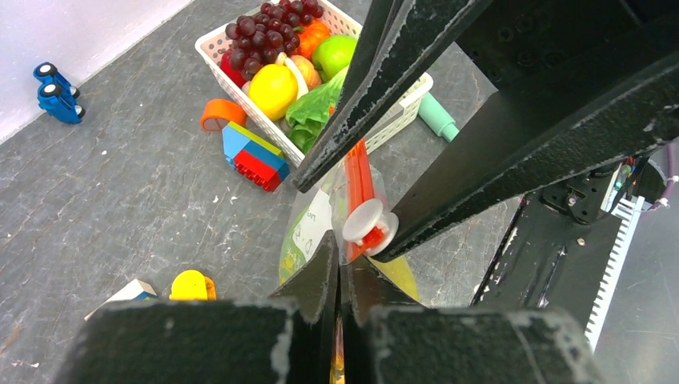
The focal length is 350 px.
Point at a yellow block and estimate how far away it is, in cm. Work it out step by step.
Pixel: (191, 285)
Endpoints: (171, 284), (214, 284)
Size in the image = 214 − 171 = 43 px
Actual size ≈ 4.7 cm
Depth = focal length × actual size / size in the image = 350 × 4.7 / 43 = 38.3 cm
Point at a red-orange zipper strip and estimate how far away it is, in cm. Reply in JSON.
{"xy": [360, 172], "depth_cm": 13.7}
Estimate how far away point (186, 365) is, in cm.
3.0
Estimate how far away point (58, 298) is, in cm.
42.1
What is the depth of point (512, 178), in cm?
8.3
